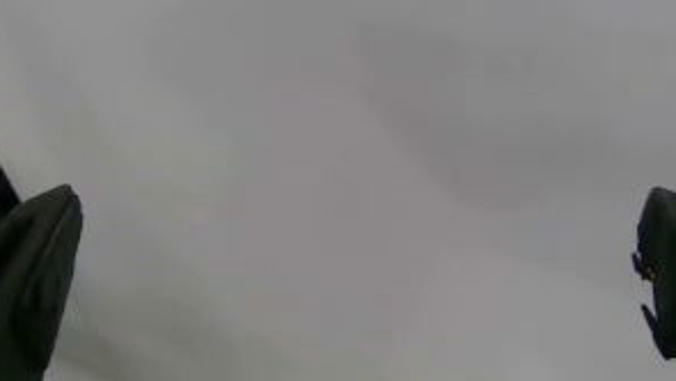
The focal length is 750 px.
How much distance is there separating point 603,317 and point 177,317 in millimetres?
254

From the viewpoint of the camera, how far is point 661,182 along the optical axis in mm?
190

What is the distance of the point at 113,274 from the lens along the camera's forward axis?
1.403 feet

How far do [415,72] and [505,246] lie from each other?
68 millimetres

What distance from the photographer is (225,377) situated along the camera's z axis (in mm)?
451

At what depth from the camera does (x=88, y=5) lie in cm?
24.6

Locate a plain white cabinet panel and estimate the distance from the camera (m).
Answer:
(457, 92), 0.199 m

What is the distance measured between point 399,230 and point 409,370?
9.8cm

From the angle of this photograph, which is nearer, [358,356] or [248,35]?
[248,35]

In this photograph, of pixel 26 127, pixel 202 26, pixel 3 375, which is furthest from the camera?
pixel 26 127

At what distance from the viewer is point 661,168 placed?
0.188m

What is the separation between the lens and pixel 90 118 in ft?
0.997

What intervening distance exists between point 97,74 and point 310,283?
0.119m

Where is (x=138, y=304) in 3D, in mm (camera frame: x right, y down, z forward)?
(-119, 68, 439)

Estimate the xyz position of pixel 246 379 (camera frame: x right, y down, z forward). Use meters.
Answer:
(-0.054, 0.112, 0.436)

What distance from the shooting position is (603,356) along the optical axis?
0.254 metres

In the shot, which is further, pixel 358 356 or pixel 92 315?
pixel 92 315

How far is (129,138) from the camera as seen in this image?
0.991 ft
